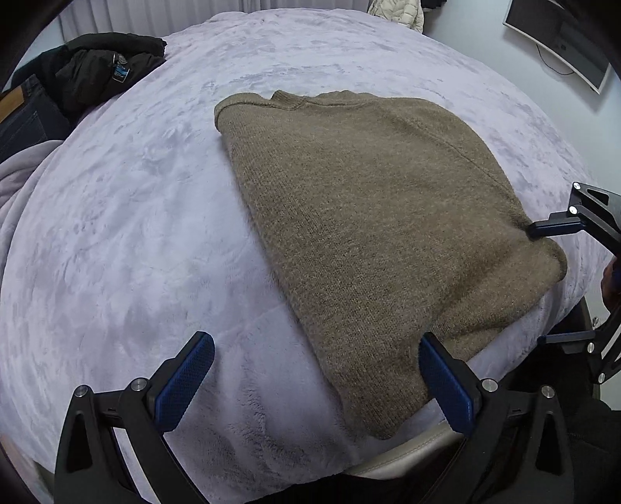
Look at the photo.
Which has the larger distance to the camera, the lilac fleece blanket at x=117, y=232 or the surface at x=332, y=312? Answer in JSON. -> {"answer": "lilac fleece blanket at x=117, y=232"}
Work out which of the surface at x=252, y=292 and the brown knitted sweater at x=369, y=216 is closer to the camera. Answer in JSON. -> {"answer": "brown knitted sweater at x=369, y=216"}
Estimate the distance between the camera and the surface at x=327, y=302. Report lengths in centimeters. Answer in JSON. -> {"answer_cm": 9.8}
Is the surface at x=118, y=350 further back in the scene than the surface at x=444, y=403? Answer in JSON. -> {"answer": true}
